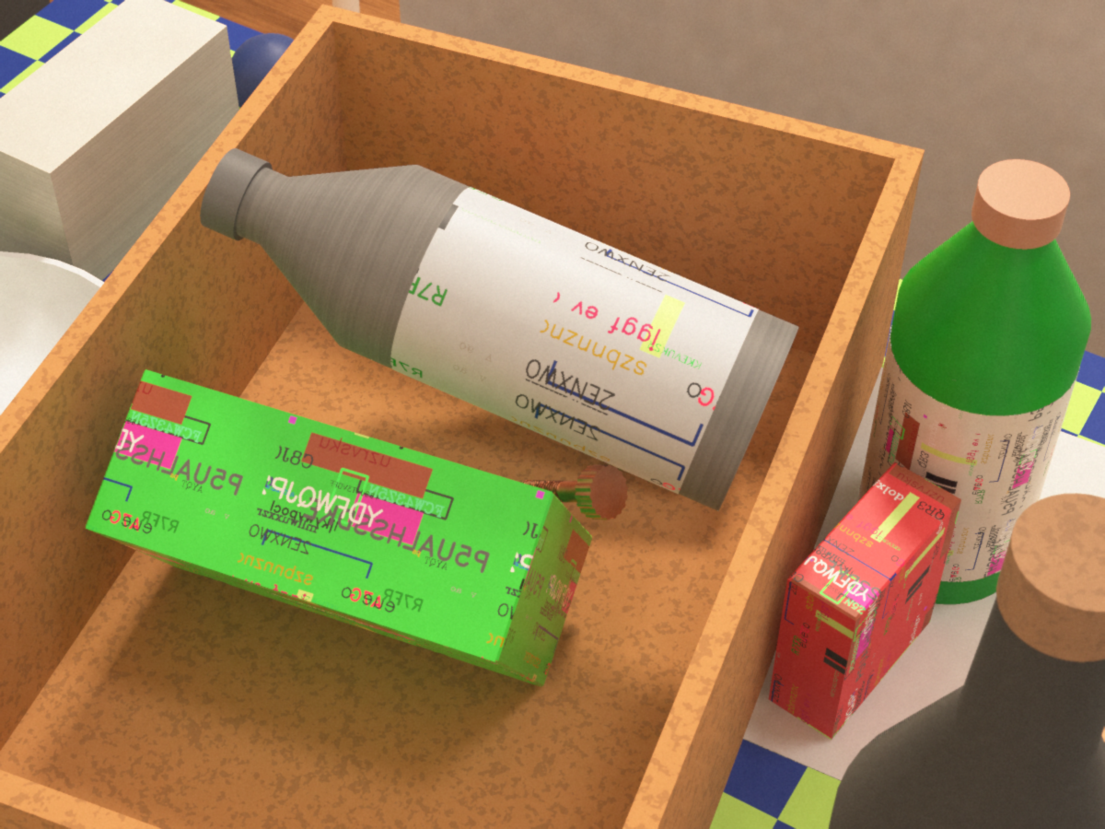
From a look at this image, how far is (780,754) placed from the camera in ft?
2.284

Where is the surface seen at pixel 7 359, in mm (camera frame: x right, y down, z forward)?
(-236, -24, 822)

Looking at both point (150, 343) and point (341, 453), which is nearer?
point (341, 453)

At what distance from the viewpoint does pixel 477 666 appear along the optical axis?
0.718 meters

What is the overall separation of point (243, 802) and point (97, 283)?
0.817 ft

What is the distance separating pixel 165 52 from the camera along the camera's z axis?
0.854 metres

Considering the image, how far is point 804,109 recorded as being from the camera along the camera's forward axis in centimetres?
122.0

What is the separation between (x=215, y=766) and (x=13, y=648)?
0.084 metres

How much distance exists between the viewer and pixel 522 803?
0.679 meters

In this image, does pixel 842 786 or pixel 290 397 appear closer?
pixel 842 786

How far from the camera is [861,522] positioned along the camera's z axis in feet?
2.202

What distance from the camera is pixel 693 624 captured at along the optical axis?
732 mm

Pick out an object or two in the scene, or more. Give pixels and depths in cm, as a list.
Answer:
- bottle (517, 315): 62.9 cm
- bolt (591, 491): 65.4 cm

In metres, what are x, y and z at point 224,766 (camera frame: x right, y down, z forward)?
(-0.119, 0.128, 0.688)

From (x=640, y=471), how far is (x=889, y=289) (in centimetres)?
17.3

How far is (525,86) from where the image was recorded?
78.1 centimetres

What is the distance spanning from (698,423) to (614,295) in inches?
2.01

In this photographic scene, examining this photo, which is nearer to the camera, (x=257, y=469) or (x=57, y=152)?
(x=257, y=469)
